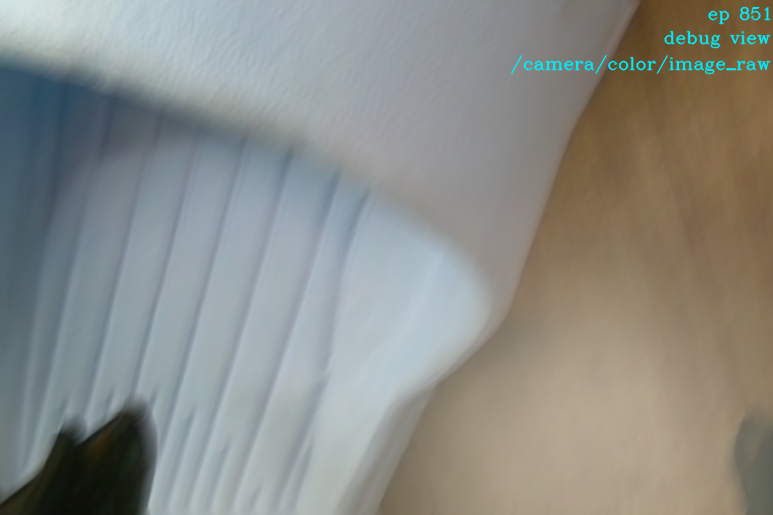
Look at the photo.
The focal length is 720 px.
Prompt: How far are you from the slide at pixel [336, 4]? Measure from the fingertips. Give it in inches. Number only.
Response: 2.3

